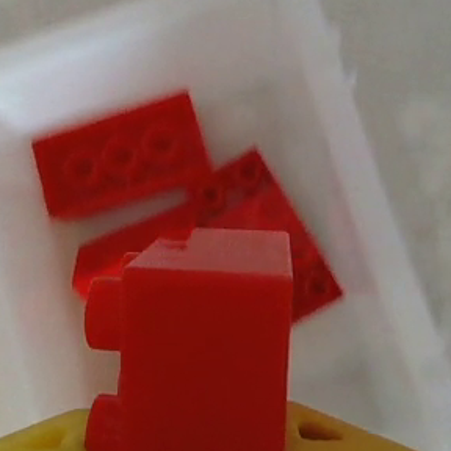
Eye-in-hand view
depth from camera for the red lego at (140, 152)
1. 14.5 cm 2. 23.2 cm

2.

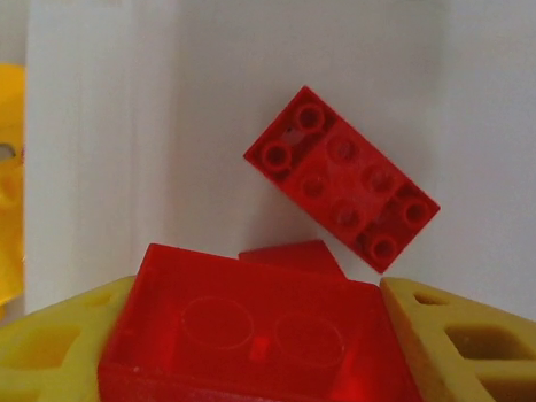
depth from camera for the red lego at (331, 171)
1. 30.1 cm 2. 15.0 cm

2.

